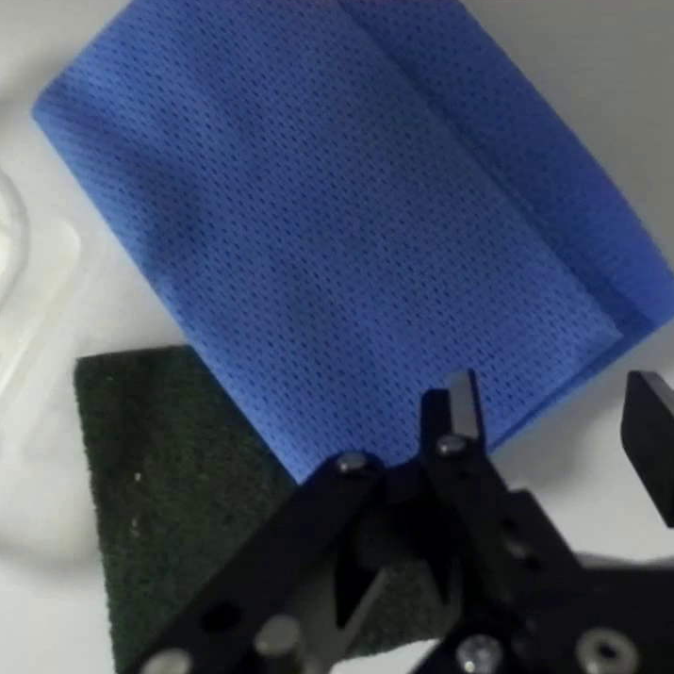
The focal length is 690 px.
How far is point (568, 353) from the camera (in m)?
0.225
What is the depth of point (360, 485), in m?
0.113
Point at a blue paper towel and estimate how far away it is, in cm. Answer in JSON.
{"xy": [379, 232], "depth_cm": 22.9}
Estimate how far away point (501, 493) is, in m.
0.105
